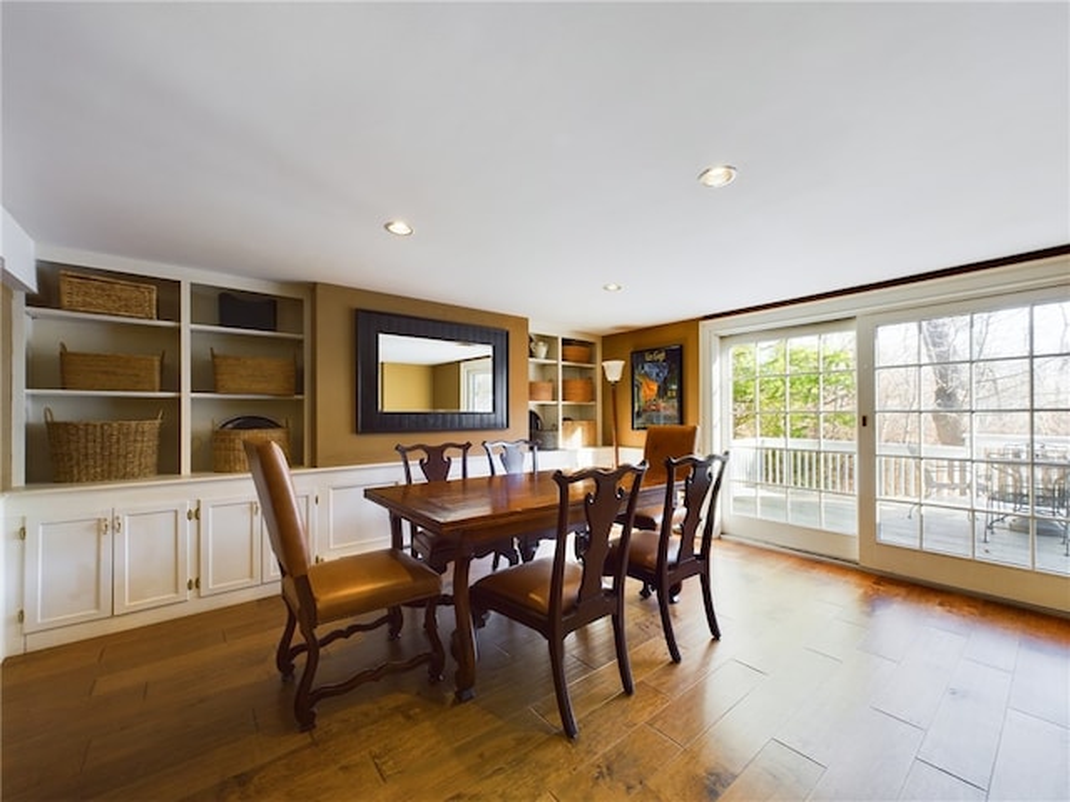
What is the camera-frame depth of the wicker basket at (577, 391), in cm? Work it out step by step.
Edges: (561, 389), (596, 389)
Real size parallel to the image plane ~ 39.4 cm
Apparent size = 596 - 561 = 35 px
Focal length ~ 440 px
Depth = focal length * real size / apparent size = 440 * 39.4 / 35 = 495.3 cm
